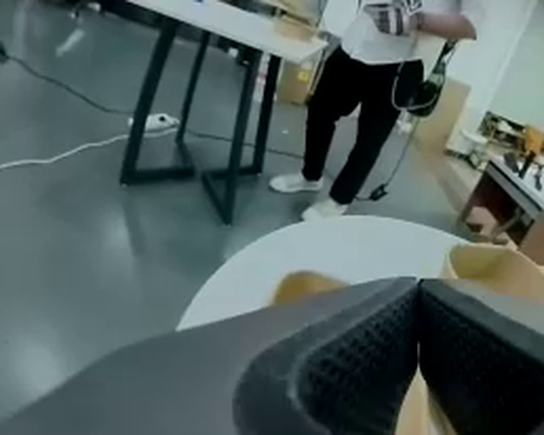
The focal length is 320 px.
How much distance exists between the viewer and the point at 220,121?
2154 millimetres

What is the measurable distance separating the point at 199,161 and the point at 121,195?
46.9cm

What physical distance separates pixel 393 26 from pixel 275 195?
0.980 metres

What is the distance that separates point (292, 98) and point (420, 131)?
174.3cm

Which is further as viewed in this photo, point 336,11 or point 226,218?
point 336,11

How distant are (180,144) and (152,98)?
1.638 feet

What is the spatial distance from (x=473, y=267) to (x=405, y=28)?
35.44 inches

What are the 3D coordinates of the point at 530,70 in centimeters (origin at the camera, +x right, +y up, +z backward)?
(318.3, 177.3, -281.7)

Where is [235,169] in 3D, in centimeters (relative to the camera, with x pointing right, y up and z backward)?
(-14.0, 17.2, -125.3)

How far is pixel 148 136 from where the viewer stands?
172.2 centimetres

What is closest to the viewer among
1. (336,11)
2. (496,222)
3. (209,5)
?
(209,5)

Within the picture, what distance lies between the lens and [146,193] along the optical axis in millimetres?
1404

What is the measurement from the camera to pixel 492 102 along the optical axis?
317.3 cm

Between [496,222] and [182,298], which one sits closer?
[182,298]

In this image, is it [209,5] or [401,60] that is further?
[209,5]

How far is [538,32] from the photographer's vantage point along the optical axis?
2510 mm

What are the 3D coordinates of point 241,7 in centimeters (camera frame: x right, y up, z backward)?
(-50.6, 224.9, -322.6)

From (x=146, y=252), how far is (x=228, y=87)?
6.272 feet

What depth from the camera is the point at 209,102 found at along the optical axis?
2338mm

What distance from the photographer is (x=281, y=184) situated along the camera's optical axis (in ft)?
5.417

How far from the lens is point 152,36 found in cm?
322.1

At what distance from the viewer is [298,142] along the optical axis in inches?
85.85

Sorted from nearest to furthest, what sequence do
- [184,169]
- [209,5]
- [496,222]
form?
[209,5] → [184,169] → [496,222]
